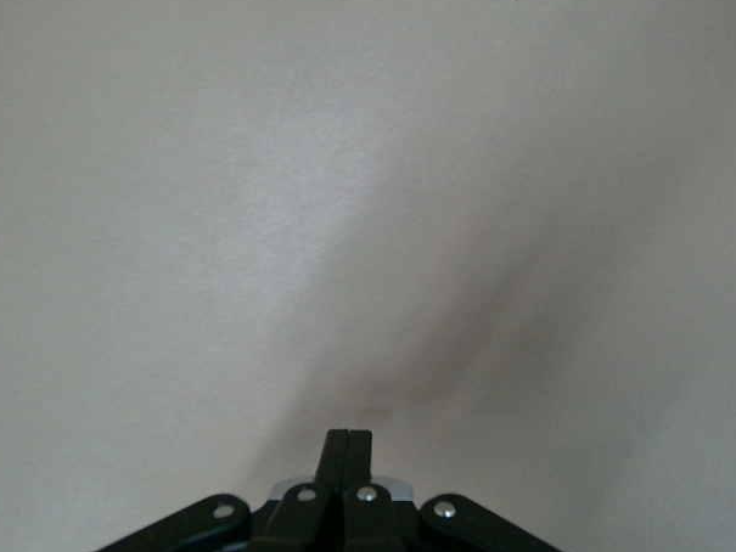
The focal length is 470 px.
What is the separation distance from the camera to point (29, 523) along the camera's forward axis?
0.21 m

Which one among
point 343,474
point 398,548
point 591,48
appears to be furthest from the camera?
point 591,48

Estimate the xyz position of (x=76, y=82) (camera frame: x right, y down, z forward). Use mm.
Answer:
(-122, -81, 199)

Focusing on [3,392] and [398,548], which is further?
[3,392]

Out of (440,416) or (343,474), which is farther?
(440,416)

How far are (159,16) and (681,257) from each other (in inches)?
9.53

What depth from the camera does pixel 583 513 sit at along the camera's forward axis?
20.7 centimetres

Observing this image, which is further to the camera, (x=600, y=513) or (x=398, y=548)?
(x=600, y=513)

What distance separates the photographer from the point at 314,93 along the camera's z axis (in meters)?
0.20

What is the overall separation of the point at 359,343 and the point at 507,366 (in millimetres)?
65

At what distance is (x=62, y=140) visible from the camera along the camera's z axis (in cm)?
20.1

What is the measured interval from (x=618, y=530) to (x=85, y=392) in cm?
24.5

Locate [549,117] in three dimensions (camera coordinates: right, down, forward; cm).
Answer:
(7.6, -6.6, 19.5)

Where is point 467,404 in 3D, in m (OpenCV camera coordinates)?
(0.044, 0.056, 0.205)

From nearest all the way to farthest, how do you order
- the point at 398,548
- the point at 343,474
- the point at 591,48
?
the point at 398,548
the point at 343,474
the point at 591,48

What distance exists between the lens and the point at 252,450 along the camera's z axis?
0.687ft

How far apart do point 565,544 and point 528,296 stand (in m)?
0.11

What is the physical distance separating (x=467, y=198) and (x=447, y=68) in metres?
0.05

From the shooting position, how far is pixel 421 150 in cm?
19.7

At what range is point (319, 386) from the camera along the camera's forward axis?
206 mm

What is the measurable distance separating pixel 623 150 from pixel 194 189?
182 mm

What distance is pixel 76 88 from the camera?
0.654 feet

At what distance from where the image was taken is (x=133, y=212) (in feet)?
0.67
